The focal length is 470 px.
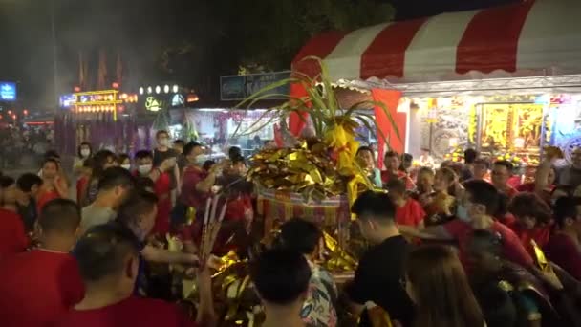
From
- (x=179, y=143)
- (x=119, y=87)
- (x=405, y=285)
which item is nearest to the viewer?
(x=405, y=285)

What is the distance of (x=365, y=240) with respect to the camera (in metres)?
2.79

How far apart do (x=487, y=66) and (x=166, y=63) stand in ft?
39.4

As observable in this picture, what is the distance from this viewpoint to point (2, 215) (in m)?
2.84

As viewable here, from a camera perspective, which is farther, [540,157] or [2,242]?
[540,157]

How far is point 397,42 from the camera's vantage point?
563 cm

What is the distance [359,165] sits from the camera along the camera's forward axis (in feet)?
9.36

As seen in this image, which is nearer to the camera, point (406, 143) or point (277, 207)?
point (277, 207)

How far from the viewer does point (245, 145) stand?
455 inches

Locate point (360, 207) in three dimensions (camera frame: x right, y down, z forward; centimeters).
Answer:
(37, 23, 245)

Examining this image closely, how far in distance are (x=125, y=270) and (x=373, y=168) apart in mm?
3282

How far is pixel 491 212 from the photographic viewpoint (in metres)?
2.88

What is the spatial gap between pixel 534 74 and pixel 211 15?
828cm

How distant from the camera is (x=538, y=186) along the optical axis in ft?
15.7

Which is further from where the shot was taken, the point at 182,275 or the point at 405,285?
the point at 182,275

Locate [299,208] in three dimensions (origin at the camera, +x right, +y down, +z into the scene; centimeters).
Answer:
(5, 26, 268)

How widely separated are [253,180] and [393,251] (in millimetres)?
1030

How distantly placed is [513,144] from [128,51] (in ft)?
45.2

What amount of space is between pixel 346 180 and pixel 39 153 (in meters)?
20.0

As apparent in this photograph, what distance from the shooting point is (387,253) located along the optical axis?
2.29m

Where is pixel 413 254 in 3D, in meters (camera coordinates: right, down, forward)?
(0.48, 0.35, 1.82)

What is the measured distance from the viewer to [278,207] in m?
2.79

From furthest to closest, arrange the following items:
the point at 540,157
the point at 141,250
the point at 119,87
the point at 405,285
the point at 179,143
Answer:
the point at 119,87 > the point at 540,157 > the point at 179,143 > the point at 141,250 > the point at 405,285
